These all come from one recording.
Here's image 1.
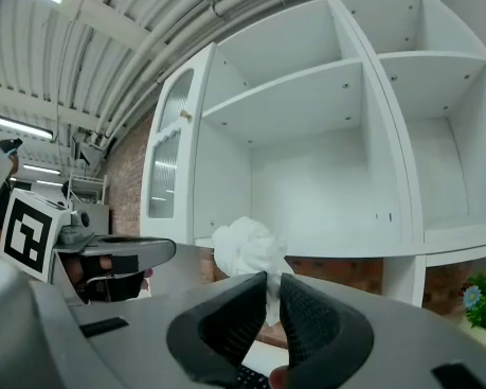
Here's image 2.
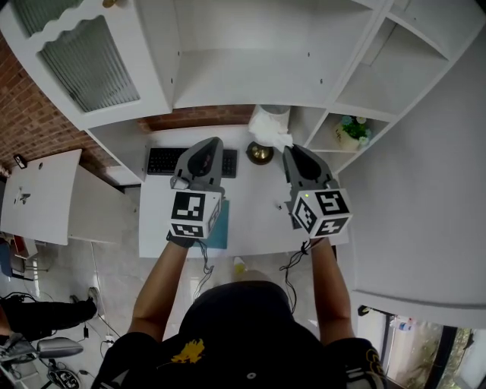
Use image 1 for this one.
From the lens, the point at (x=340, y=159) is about 40.2 centimeters away.
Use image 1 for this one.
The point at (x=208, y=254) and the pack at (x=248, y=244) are 72.4 centimeters apart.
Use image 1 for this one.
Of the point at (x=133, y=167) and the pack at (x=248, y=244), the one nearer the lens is the pack at (x=248, y=244).
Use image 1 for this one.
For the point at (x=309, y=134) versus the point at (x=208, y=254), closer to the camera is the point at (x=309, y=134).
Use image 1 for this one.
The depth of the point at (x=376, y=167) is 25.7 centimeters.
